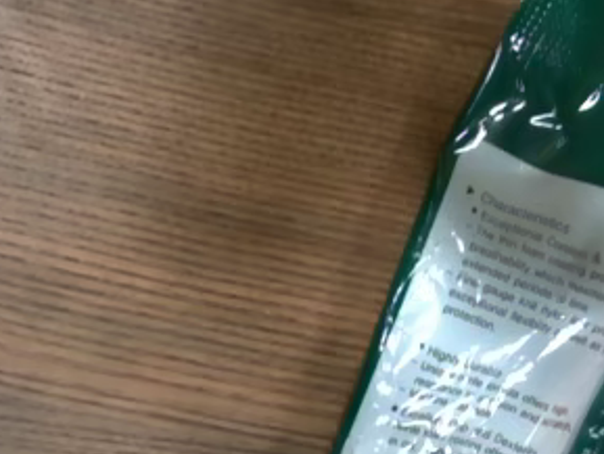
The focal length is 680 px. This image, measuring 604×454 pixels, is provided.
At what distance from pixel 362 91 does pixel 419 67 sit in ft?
0.045

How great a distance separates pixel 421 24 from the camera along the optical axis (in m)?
0.153

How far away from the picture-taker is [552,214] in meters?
0.146

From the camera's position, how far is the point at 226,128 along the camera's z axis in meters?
0.155

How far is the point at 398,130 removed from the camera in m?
0.156

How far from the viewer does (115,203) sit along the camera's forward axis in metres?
0.157

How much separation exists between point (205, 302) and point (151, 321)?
0.013m

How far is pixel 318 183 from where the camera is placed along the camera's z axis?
0.157 m

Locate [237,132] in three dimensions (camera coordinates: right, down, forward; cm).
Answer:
(-1.4, -2.1, 15.6)

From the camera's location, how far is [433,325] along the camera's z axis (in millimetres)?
147

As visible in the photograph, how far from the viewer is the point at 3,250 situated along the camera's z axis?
0.517 ft

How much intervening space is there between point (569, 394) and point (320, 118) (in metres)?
0.084

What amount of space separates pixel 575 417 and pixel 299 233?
7.6cm

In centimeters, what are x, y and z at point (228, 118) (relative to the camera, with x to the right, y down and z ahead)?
(-1.6, -2.4, 15.5)

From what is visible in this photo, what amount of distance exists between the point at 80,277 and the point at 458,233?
0.086 m

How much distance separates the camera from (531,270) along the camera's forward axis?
0.478ft

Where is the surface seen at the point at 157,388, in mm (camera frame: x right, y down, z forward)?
(-34, 38, 161)

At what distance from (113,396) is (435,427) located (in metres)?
0.076
